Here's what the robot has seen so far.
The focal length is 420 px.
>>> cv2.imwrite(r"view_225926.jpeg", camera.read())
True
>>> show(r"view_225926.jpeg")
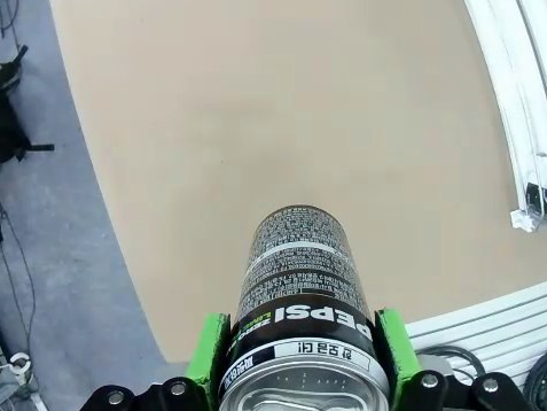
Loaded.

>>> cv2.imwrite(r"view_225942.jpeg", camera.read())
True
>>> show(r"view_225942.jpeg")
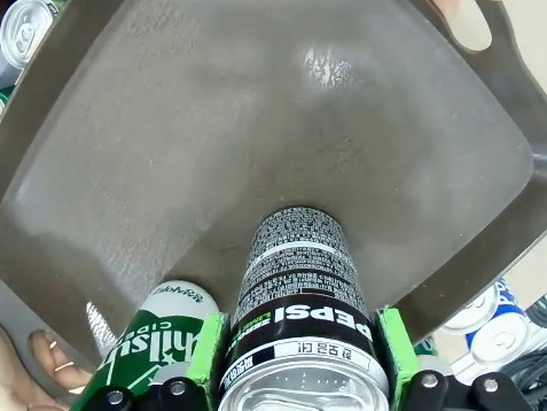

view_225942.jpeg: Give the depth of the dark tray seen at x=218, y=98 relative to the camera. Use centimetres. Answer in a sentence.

The distance from the camera to the dark tray seen at x=218, y=98 comes out to 23.4 cm.

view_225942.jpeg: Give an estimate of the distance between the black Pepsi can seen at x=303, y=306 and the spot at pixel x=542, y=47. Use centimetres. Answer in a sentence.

The black Pepsi can seen at x=303, y=306 and the spot at pixel x=542, y=47 are 36.4 cm apart.

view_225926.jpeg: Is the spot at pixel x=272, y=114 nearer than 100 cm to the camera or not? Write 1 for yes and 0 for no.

1

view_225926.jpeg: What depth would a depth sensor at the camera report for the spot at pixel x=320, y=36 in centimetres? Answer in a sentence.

Looking through the camera, the spot at pixel x=320, y=36 is about 43.9 cm away.

